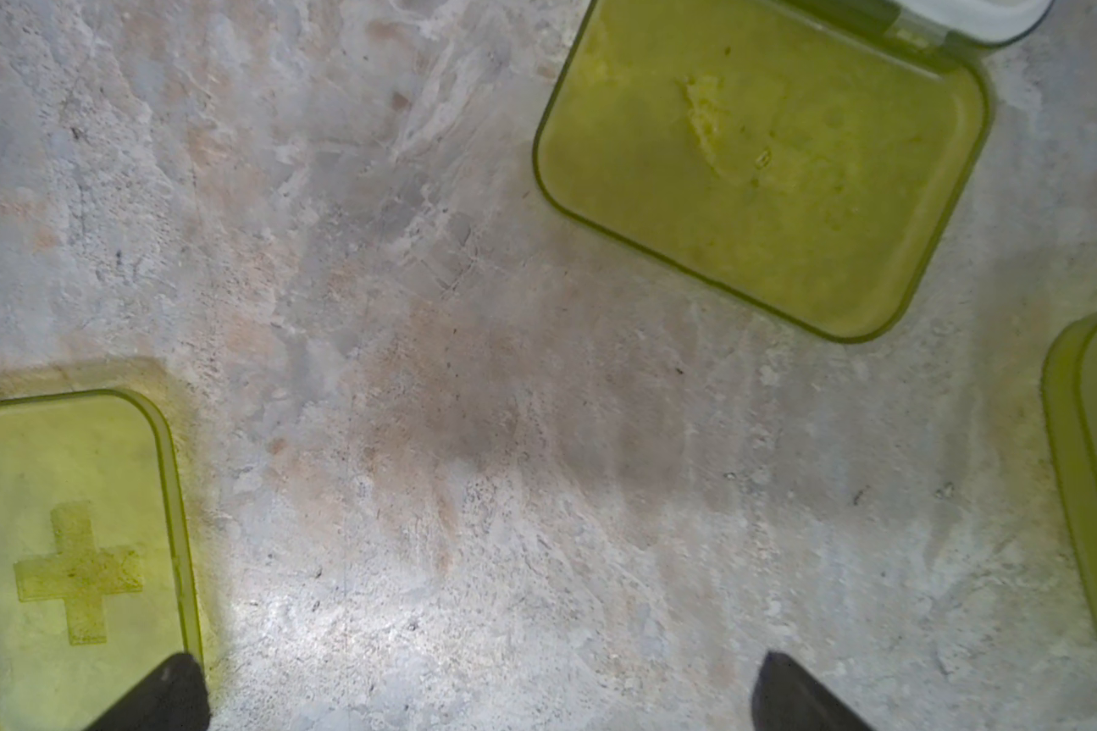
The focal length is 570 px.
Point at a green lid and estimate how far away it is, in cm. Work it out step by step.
Pixel: (756, 137)
Opposite edges: (577, 40), (949, 213)
Apparent span = sqrt((949 - 577)^2 + (213 - 40)^2) = 410 px
True span ≈ 10.6 cm
Depth = focal length * true span / apparent span = 570 * 10.6 / 410 = 14.7 cm
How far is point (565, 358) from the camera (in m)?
0.156
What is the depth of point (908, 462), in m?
0.153
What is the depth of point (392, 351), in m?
0.158
